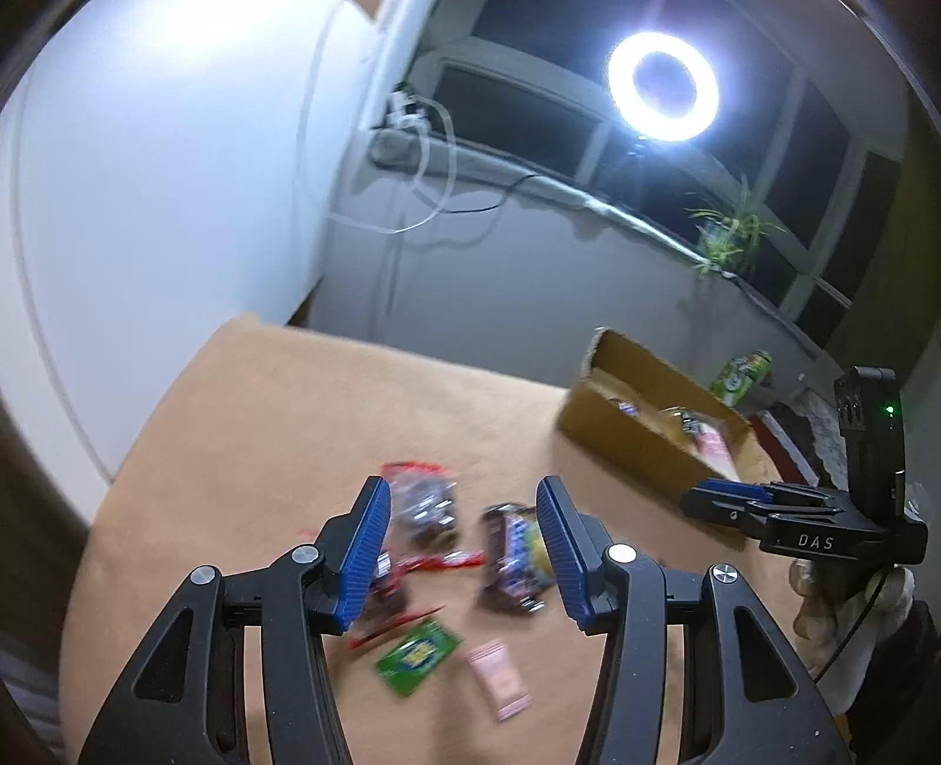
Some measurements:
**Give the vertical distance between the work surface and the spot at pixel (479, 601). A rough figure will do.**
0 millimeters

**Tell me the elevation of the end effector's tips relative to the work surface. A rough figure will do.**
107 millimeters

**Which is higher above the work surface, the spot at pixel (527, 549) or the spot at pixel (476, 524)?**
the spot at pixel (527, 549)

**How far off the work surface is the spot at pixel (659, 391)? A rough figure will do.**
27 millimeters

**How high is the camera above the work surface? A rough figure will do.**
212 millimeters

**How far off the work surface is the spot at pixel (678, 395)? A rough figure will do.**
38 millimeters

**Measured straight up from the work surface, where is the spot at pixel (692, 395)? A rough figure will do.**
50 millimeters

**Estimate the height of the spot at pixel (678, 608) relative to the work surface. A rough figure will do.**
153 millimeters

